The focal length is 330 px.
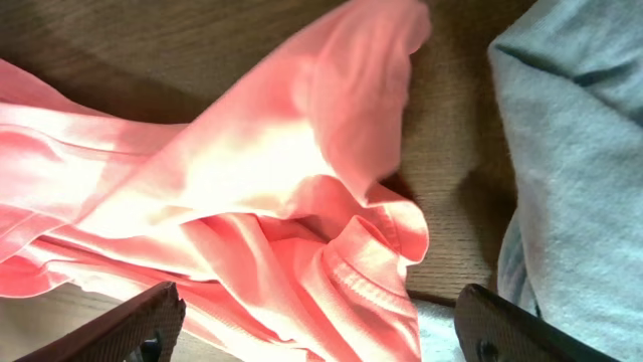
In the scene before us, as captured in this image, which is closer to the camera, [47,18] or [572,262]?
[572,262]

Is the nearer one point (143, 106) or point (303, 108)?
point (303, 108)

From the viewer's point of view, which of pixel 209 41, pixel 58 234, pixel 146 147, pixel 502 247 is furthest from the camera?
pixel 58 234

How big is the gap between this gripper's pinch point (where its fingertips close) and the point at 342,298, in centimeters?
4.8

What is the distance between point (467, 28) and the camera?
0.112 meters

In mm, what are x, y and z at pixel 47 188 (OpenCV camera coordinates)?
(-171, 5, 204)

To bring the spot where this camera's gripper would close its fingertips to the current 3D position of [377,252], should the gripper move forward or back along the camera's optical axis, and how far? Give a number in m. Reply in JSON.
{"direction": "forward", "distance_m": 0.038}

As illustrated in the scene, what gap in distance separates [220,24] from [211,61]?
0.67 inches

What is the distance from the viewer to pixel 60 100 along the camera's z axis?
18.8cm

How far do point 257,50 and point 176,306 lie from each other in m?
0.104

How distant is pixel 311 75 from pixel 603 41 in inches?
3.22

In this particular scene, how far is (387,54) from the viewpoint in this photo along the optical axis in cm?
11.3

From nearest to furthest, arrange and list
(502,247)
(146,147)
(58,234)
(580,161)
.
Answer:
(580,161)
(502,247)
(146,147)
(58,234)

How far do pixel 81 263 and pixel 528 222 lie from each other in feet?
0.844

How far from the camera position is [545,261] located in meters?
0.092

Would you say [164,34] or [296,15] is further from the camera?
[164,34]

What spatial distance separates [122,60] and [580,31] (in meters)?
0.189

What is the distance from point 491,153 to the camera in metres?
0.123

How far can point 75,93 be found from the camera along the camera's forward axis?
187 millimetres

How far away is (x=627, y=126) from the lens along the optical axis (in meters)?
0.078

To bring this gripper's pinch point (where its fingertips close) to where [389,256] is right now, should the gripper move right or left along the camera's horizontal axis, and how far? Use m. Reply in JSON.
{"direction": "right", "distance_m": 0.029}

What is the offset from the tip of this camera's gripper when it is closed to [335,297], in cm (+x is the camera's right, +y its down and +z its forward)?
(0.7, 1.5, 4.3)

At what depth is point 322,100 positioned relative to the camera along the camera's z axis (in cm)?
11.9

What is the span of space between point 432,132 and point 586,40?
55 millimetres

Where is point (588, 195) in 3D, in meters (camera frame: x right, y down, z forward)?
(0.068, 0.004, 0.082)

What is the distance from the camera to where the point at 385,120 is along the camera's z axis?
4.87 inches

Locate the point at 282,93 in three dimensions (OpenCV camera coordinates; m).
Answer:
(-0.013, -0.033, 0.123)
